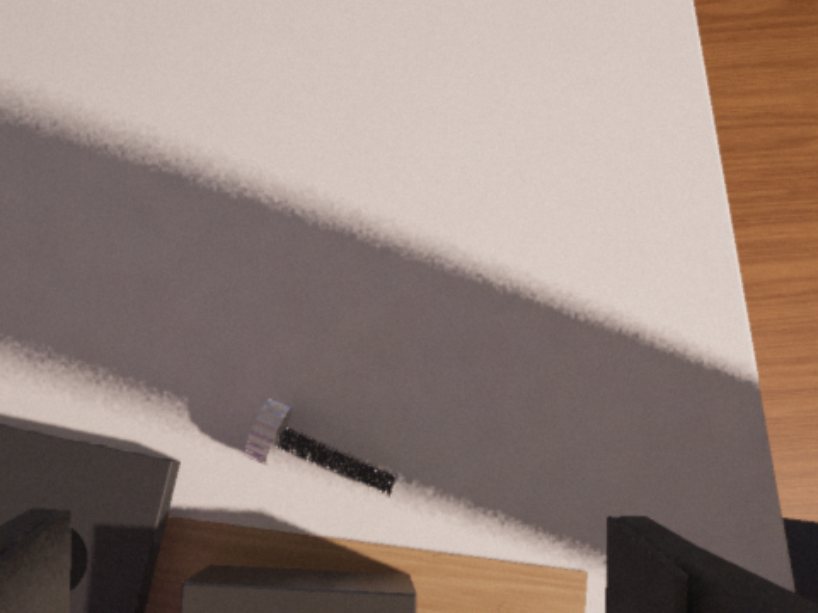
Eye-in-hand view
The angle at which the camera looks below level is 78 degrees.
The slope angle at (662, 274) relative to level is 0 degrees.
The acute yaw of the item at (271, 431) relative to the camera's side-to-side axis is 22 degrees.
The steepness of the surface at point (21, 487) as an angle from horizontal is 0 degrees.
